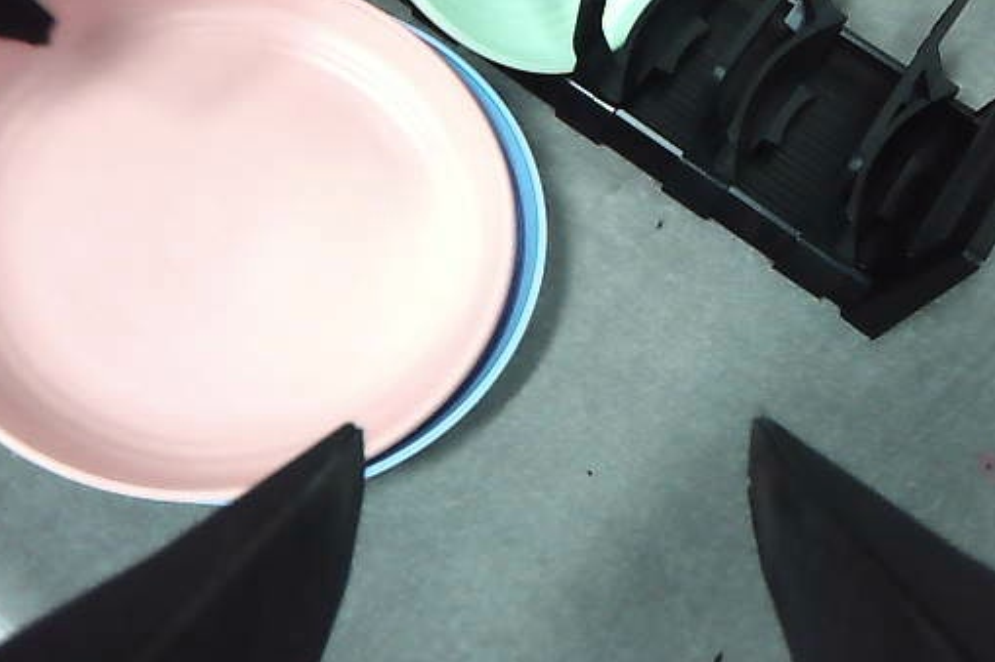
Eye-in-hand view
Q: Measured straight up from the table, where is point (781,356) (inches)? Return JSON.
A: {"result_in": 0.0}
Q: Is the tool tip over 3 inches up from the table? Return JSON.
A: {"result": true}
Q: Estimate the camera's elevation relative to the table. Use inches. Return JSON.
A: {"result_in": 12.8}
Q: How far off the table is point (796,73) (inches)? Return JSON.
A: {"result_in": 0.6}
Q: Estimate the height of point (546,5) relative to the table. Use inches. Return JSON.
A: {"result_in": 1.0}
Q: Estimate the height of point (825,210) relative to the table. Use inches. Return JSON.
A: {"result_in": 0.6}
